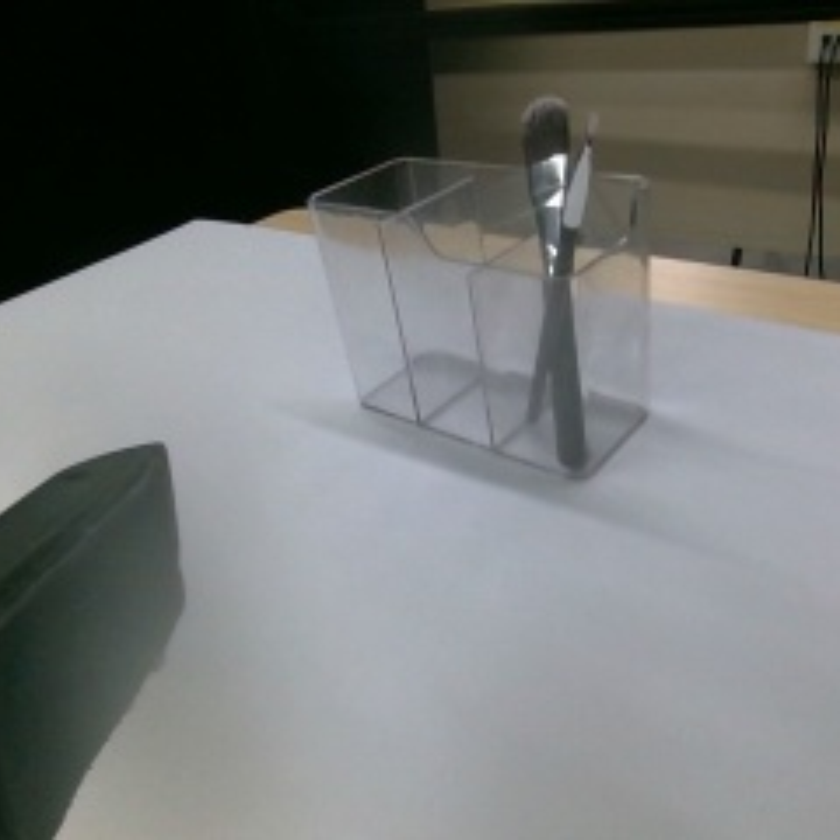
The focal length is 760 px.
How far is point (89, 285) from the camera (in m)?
0.557
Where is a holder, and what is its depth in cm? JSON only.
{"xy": [498, 351], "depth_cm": 28.1}
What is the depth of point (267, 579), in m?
0.270
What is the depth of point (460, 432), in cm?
32.2
